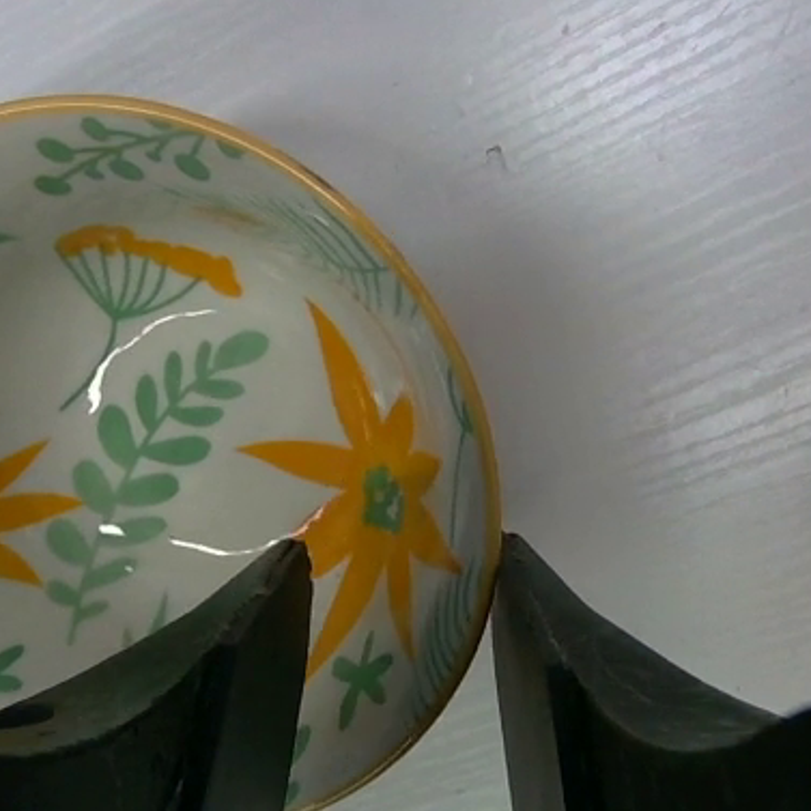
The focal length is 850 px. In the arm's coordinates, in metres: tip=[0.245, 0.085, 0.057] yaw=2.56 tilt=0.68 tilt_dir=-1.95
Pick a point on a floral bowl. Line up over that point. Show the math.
Floral bowl: at (93, 353)
Where the gripper would land: (402, 553)
Offset right in the image ≈ -0.065 m
Offset up in the image ≈ 0.034 m
Image right, in the arm's axes = (cos(yaw), sin(yaw)) = (cos(2.56), sin(2.56)) = (-0.836, 0.549)
Image up, in the arm's axes = (-sin(yaw), cos(yaw)) = (-0.549, -0.836)
Move = offset right × image right + offset up × image up = -0.065 × (-0.836, 0.549) + 0.034 × (-0.549, -0.836) = (0.036, -0.064) m
Goal = tip + move = (0.245, 0.085) + (0.036, -0.064) = (0.281, 0.021) m
Length of the move = √(0.036² + (-0.064)²) = 0.073 m
Lined up already (within 0.02 m)? 0.073 ≥ 0.02, so no
